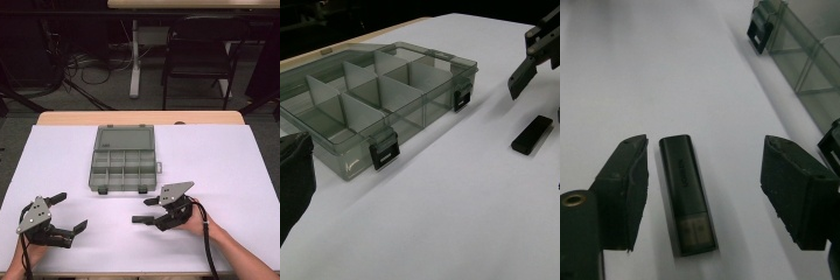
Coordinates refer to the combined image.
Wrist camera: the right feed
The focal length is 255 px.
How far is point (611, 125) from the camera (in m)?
0.160
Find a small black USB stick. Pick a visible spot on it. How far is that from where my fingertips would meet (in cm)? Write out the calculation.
Where the fingertips would meet: at (704, 154), depth ≈ 11.2 cm
Small black USB stick: at (687, 193), depth ≈ 12.4 cm
Forward = object depth - fingertip depth = 12.4 - 11.2 = 1.2 cm
Right of the fingertips ≈ -0.7 cm
Down from the fingertips ≈ 2.0 cm
Straight-line distance = √(forward² + right² + down²) = √(1.2² + (-0.7)² + 2.0²) = 2.4 cm
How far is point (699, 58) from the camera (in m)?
0.202
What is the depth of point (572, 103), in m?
0.171
